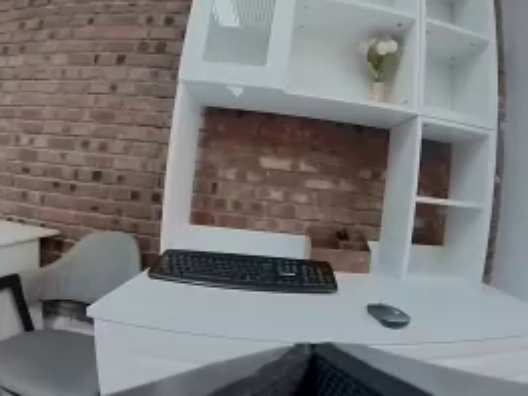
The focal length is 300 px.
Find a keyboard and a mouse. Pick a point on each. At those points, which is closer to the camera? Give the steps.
Keyboard: pixel (179, 264), depth ≈ 69.1 cm
Mouse: pixel (394, 318), depth ≈ 52.3 cm
Compare the depths: 52.3 < 69.1
Answer: mouse
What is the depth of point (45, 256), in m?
1.018
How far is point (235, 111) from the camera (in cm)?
110.3
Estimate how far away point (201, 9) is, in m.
0.772
